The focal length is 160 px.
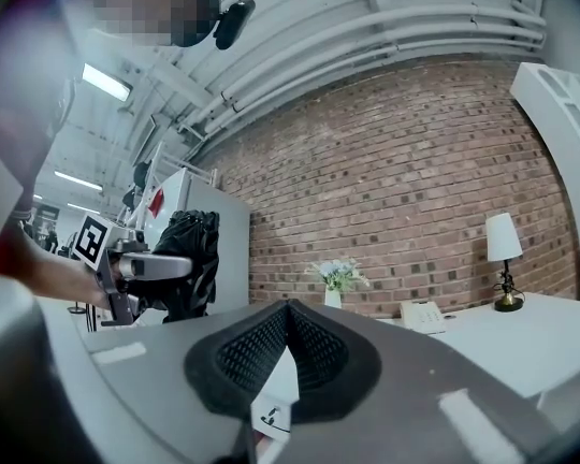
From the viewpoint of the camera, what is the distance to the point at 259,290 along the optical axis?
3.628 feet

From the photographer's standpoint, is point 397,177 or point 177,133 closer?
point 397,177

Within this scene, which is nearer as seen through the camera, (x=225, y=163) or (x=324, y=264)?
(x=324, y=264)

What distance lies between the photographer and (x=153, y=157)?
1.910 m

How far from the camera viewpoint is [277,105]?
4.460 ft

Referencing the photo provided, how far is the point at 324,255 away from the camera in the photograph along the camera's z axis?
913 mm

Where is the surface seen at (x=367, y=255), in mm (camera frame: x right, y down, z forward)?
(404, 123, 792)

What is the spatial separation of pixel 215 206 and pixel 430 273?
1.192 meters

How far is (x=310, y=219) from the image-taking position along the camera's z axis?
99.3 centimetres

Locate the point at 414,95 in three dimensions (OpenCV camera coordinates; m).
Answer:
(0.851, -0.924, 0.718)

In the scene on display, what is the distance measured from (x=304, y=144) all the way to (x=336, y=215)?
61.4 cm

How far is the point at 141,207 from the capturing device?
0.908 metres

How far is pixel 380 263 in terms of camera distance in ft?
2.470

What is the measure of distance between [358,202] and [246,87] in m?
1.506

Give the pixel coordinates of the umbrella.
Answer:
(205, 243)

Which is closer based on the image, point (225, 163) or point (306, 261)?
point (306, 261)

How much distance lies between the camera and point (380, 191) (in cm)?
80.2

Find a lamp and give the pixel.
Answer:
(503, 256)

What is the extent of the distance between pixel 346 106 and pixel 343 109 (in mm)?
31
